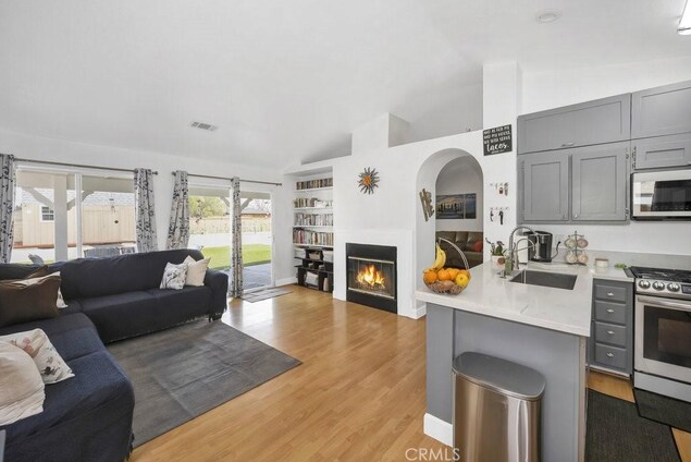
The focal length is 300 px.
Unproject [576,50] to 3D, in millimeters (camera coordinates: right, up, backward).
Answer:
(2212, 1729, -2855)

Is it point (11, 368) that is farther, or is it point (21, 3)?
point (21, 3)

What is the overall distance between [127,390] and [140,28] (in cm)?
279

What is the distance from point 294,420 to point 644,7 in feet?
12.8

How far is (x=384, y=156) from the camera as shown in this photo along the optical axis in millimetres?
4566

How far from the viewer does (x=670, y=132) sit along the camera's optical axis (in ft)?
8.26

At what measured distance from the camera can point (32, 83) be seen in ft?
9.39

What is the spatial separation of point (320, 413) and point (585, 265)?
9.51 ft

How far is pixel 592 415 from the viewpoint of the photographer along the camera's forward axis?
2159mm

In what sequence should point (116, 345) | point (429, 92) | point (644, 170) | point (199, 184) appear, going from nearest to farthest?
1. point (644, 170)
2. point (116, 345)
3. point (429, 92)
4. point (199, 184)

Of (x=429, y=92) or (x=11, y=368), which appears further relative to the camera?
(x=429, y=92)

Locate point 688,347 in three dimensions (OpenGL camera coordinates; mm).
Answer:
(2564, -867, -2226)

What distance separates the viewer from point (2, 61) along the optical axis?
101 inches

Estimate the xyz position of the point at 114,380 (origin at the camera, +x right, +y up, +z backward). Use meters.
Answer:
(-1.34, -0.87, -1.71)

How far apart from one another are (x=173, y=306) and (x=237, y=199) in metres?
2.25

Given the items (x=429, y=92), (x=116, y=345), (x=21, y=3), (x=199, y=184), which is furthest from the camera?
(x=199, y=184)

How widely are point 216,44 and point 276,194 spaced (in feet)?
11.6

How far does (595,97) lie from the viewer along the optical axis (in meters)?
3.11

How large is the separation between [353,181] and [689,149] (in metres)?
3.70

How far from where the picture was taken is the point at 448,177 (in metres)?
7.37

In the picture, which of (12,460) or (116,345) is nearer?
(12,460)

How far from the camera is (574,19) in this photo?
94.3 inches

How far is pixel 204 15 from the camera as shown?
2.50 metres
